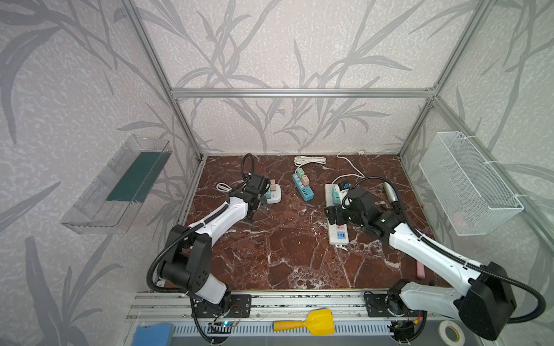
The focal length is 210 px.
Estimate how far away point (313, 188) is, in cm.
109.6
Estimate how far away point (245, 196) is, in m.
0.649
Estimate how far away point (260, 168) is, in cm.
119.3
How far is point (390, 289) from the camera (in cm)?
68.8
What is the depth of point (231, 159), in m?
1.243
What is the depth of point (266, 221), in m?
0.978
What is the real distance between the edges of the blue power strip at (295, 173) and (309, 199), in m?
0.166
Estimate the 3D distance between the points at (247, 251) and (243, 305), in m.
0.196
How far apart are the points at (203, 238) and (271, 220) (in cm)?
54.2
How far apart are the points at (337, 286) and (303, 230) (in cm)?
25.6
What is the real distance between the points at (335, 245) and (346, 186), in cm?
31.7
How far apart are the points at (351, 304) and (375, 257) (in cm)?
21.1
